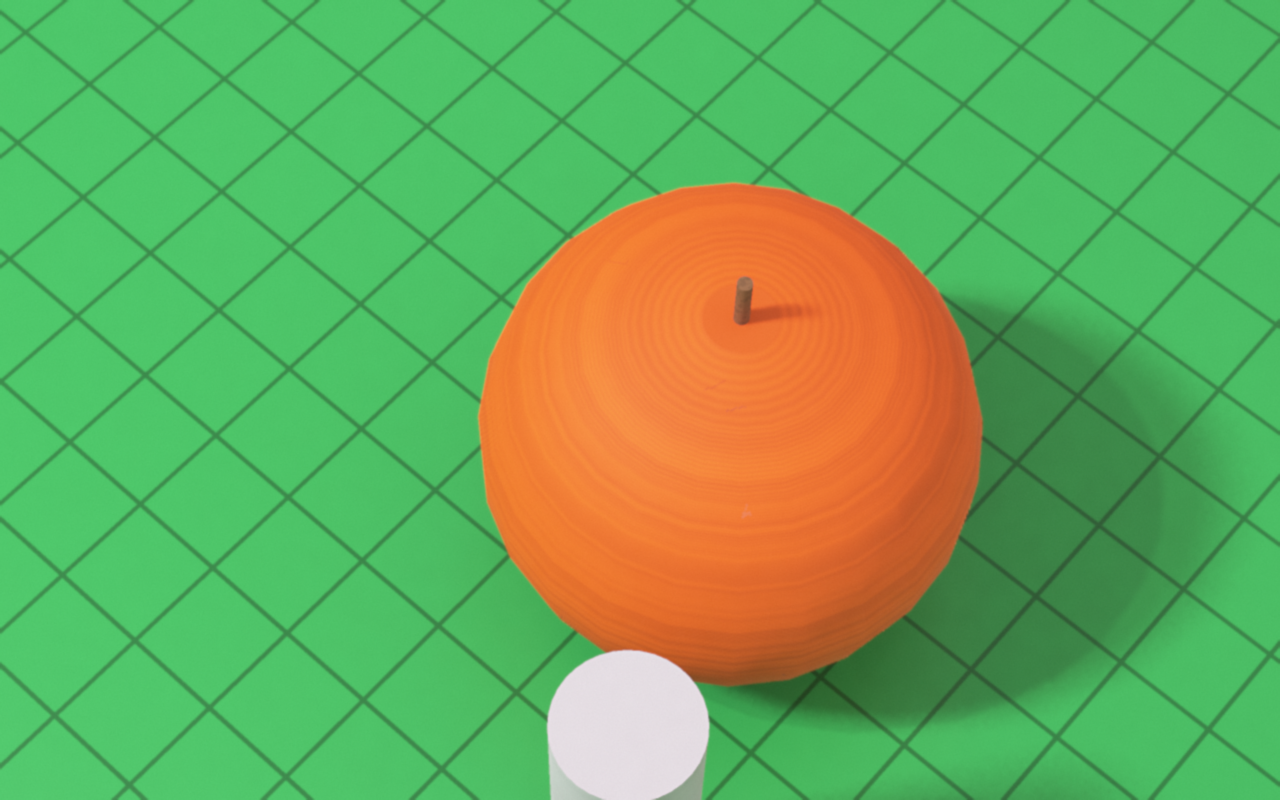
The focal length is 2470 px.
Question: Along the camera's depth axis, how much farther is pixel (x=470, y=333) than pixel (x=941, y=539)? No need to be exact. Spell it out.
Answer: Seven centimetres.

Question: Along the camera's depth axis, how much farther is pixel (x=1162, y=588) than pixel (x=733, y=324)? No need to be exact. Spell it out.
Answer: Six centimetres.

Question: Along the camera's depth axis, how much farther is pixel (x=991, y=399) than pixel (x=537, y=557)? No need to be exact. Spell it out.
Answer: Seven centimetres.

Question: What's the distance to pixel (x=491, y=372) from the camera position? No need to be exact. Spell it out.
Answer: Thirty-nine centimetres.

